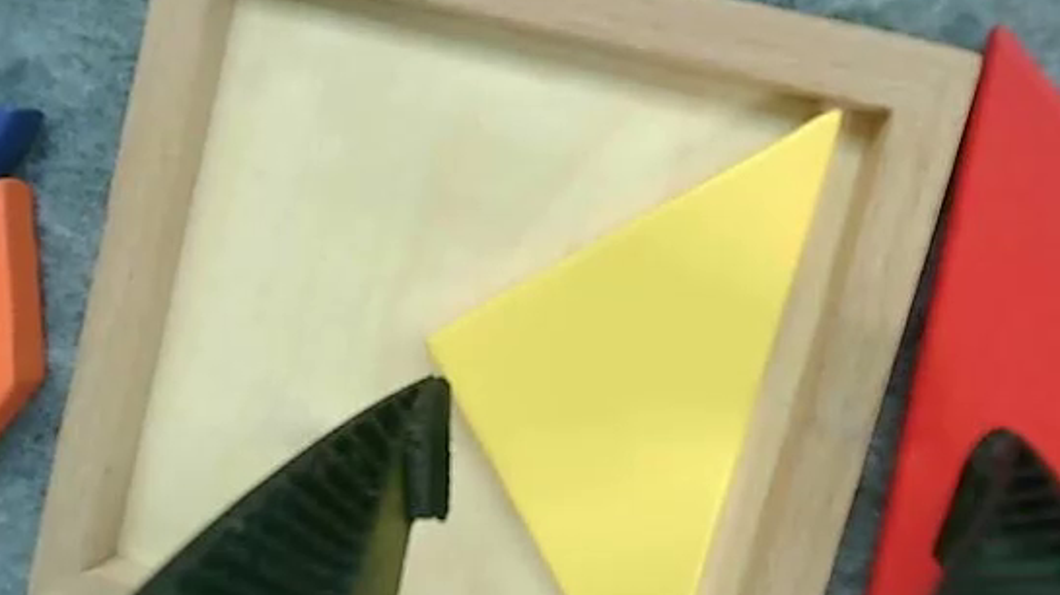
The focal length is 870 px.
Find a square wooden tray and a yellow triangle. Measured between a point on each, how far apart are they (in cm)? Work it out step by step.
Square wooden tray: pixel (179, 162), depth ≈ 14.2 cm
Yellow triangle: pixel (644, 378), depth ≈ 12.6 cm
Difference in the image plane ≈ 8.0 cm
Depth difference = 14.2 − 12.6 = 1.6 cm
Total distance = √(difference in the image plane² + depth difference²) = √(8.0² + 1.6²) = 8.2 cm
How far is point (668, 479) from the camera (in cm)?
12.6
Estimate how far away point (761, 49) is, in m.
0.123
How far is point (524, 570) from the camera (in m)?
0.135
